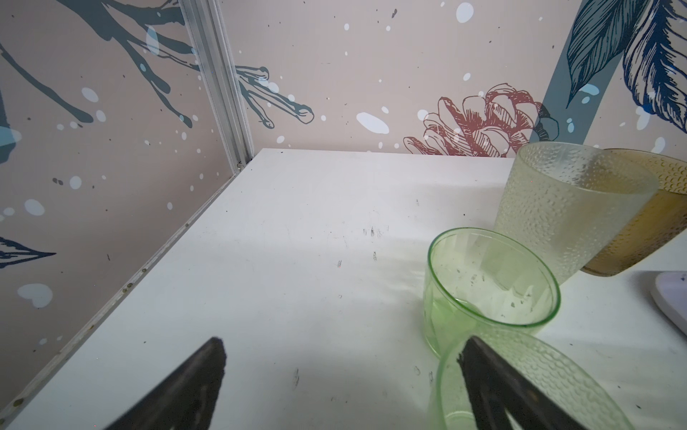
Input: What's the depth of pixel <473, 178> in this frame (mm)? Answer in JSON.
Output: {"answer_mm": 385}
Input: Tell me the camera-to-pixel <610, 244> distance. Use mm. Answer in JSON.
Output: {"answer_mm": 213}
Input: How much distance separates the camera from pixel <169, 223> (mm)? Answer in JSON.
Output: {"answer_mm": 372}
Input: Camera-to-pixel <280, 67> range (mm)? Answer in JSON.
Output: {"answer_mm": 430}
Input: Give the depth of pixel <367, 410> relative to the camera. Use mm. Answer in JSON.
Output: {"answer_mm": 163}
